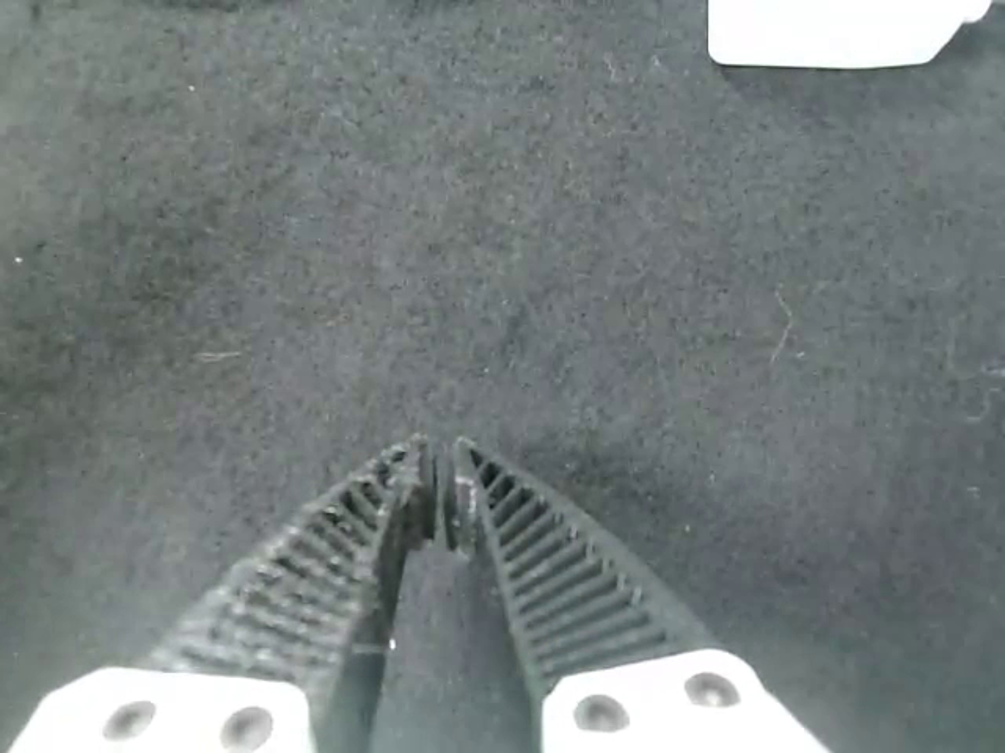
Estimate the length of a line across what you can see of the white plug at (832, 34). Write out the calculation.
True span ~ 4.9 cm
Endpoints: (708, 34), (953, 34)
Span in pixels = 953 - 708 = 245 px
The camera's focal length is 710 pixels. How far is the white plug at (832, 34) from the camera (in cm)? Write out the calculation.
Depth = focal length * true span / span in pixels = 710 * 4.9 / 245 = 14.2 cm
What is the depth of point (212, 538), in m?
0.140
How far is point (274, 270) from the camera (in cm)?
15.2
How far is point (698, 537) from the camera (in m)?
0.134
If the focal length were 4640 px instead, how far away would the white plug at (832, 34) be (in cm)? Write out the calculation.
Depth = focal length * true span / span in pixels = 4640 * 4.9 / 245 = 92.8 cm
